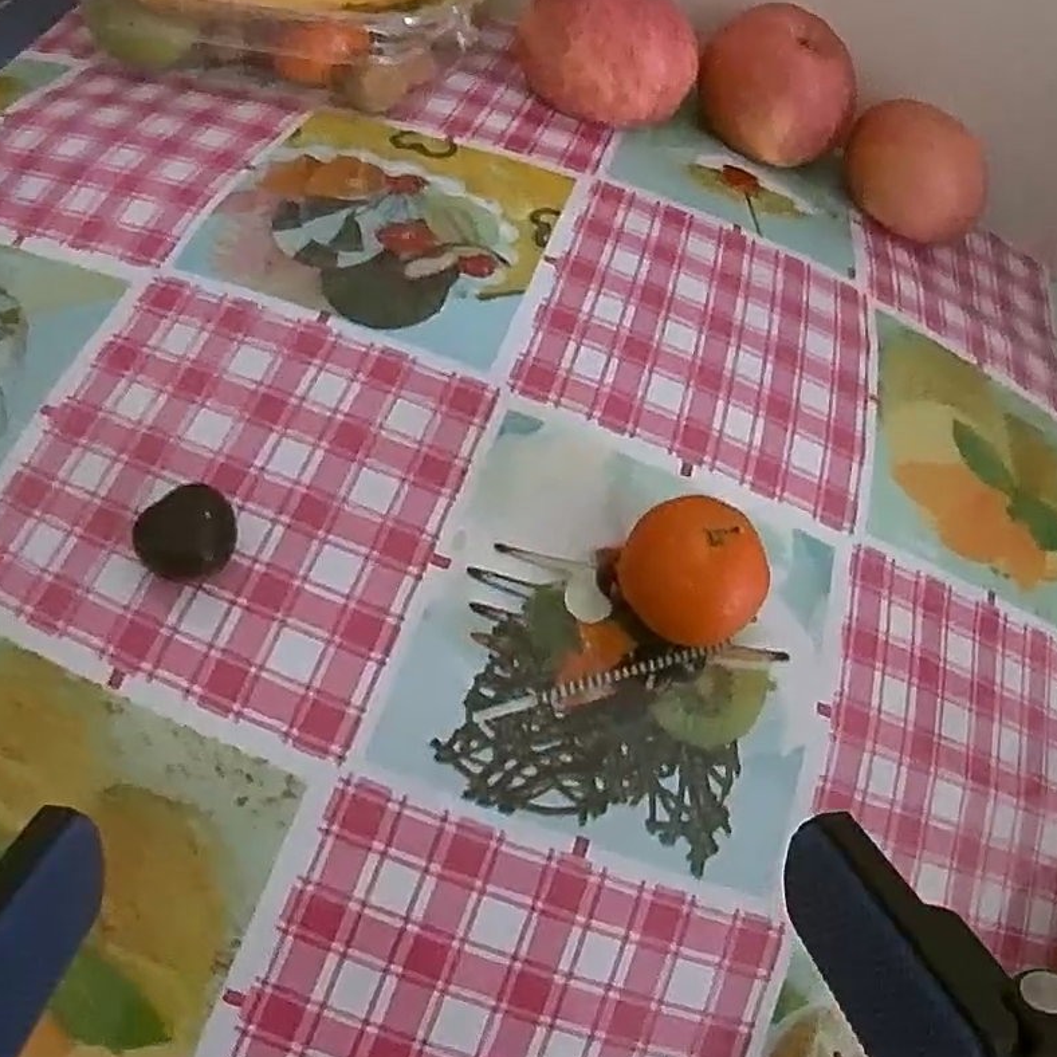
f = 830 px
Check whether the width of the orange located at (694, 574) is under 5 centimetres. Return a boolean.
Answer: true
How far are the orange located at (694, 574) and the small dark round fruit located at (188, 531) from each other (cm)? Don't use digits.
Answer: thirteen centimetres
